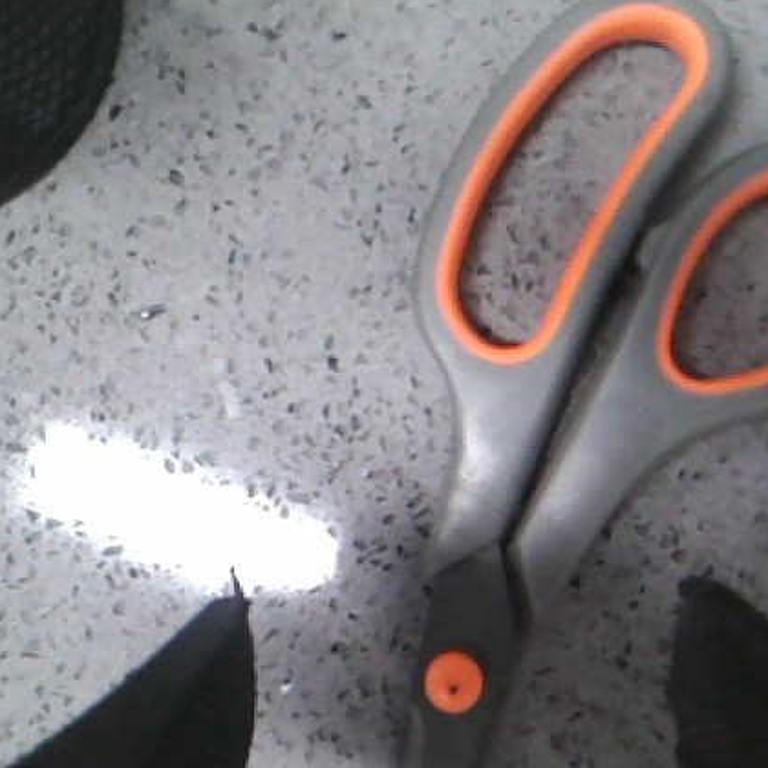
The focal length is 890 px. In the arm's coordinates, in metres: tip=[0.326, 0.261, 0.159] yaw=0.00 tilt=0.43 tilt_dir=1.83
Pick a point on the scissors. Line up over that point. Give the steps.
Scissors: at (542, 481)
Spot straight below the gripper: (497, 610)
Offset right in the image ≈ 0.009 m
Offset up in the image ≈ 0.022 m
Image right, in the arm's axes = (cos(yaw), sin(yaw)) = (cos(0.00), sin(0.00)) = (1.000, 0.000)
Image up, in the arm's axes = (-sin(yaw), cos(yaw)) = (0.000, 1.000)
Move = offset right × image right + offset up × image up = 0.009 × (1.000, 0.000) + 0.022 × (0.000, 1.000) = (0.009, 0.022) m
Target = tip + move = (0.326, 0.261) + (0.009, 0.022) = (0.335, 0.283) m
Length of the move = √(0.009² + 0.022²) = 0.024 m
Lined up before the move (within 0.02 m)? 0.024 ≥ 0.02, so no
